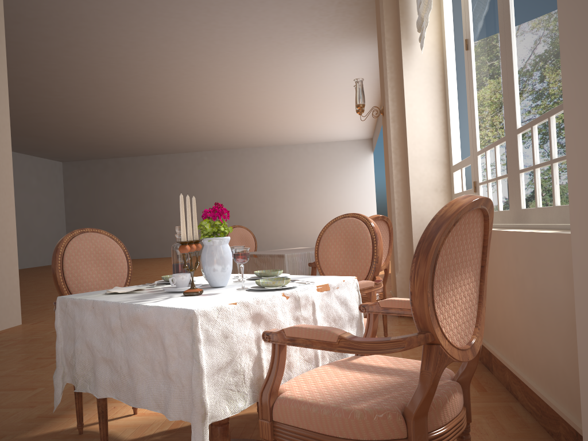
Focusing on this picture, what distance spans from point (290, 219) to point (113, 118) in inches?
311

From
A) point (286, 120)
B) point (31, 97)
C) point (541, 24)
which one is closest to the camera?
point (541, 24)

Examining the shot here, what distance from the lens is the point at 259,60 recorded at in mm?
9443

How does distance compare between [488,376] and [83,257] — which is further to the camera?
[488,376]

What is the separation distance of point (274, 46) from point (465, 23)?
568 centimetres

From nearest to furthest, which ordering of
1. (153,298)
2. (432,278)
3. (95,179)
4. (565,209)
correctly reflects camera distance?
(432,278)
(153,298)
(565,209)
(95,179)

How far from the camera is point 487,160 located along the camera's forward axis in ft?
10.6

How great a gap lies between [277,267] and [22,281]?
10.1 m

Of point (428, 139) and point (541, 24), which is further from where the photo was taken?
point (428, 139)

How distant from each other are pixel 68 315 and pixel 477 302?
4.39 feet

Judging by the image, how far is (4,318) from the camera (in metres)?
5.25

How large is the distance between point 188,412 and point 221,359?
16cm

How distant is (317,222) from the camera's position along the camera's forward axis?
1915 centimetres

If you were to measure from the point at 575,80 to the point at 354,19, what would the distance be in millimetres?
7562

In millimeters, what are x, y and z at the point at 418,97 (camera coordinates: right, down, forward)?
(1089, -1123, 4439)

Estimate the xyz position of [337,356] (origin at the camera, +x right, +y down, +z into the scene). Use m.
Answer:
(0.15, 0.45, 1.78)

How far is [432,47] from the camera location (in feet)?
14.5

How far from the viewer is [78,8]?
6878 mm

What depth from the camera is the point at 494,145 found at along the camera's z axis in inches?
120

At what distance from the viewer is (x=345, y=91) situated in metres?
12.0

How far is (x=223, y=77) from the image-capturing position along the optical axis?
10368mm

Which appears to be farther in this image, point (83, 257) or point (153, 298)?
point (83, 257)

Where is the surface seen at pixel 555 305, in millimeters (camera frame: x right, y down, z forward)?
(962, 291, 1872)
